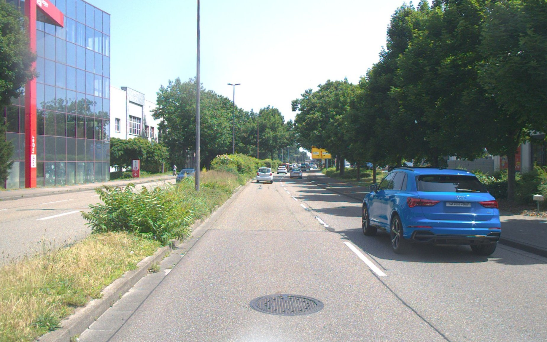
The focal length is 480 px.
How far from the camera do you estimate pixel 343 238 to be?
435 inches

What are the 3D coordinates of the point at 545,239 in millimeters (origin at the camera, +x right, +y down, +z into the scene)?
(5873, 1406, 10255)

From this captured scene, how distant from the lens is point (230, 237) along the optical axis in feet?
35.8

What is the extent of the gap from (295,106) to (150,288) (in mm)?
53082

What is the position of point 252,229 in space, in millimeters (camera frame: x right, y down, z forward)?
(-553, 1471, 12576)

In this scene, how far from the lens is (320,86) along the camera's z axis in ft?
199

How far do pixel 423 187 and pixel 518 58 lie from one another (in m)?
5.83

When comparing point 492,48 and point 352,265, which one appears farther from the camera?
point 492,48

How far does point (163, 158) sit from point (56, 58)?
2949 centimetres

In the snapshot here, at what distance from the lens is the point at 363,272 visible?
7.40 meters

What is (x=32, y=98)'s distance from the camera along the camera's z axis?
39.3 meters

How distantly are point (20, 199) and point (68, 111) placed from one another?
23.0m

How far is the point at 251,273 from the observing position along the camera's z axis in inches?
278

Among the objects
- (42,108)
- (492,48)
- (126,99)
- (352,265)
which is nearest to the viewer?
(352,265)

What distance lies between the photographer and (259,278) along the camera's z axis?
681 cm

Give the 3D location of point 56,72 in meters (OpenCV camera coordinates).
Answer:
(-20.73, -8.98, 46.00)

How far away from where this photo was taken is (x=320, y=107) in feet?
179

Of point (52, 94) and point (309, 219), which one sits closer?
point (309, 219)

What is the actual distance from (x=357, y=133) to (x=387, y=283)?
75.5 ft

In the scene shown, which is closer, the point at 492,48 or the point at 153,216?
the point at 153,216

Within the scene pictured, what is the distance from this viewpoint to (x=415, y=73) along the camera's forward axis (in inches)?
755

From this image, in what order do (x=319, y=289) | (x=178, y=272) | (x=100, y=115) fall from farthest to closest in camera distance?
(x=100, y=115) > (x=178, y=272) > (x=319, y=289)

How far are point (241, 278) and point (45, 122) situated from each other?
43350 millimetres
